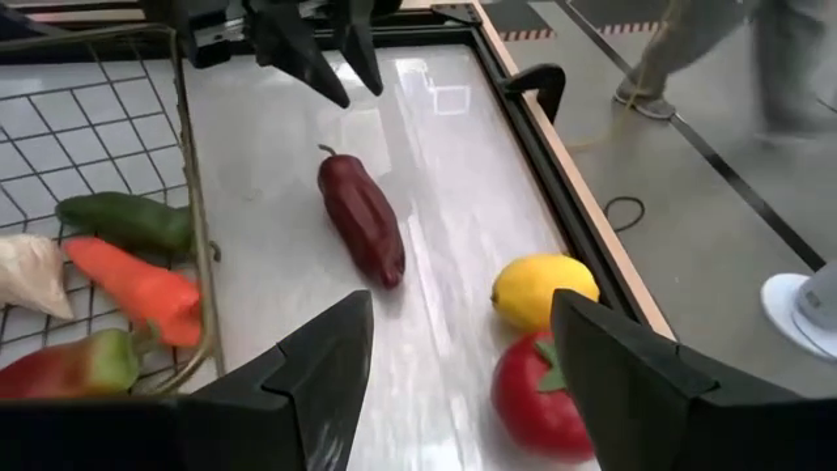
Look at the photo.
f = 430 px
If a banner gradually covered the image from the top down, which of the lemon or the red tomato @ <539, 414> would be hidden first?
the lemon
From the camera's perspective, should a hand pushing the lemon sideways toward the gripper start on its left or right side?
right
